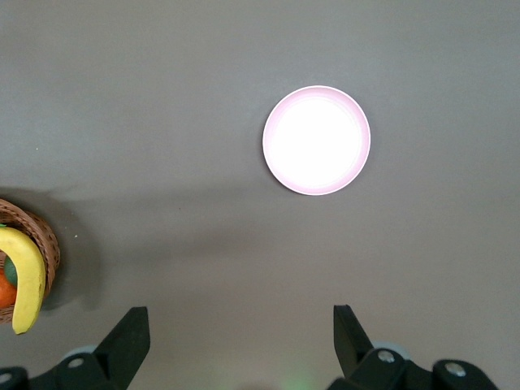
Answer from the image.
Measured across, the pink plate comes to 0.20 m.
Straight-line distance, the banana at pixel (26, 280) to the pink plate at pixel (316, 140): 0.56 m.
